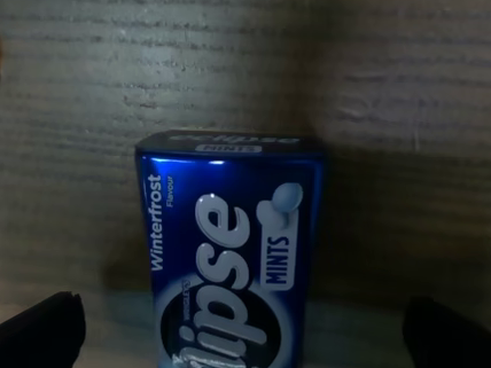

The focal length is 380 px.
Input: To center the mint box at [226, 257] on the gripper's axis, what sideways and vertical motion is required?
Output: left 0.5 cm / up 2.3 cm
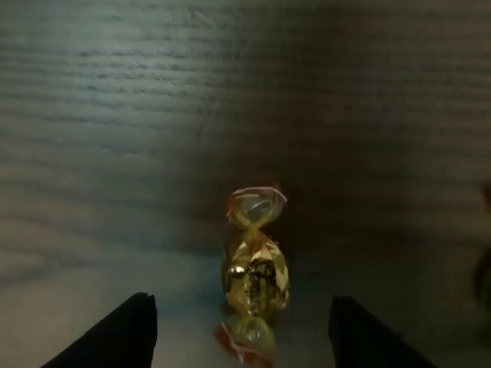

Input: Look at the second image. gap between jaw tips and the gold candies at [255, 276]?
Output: 1.0 cm
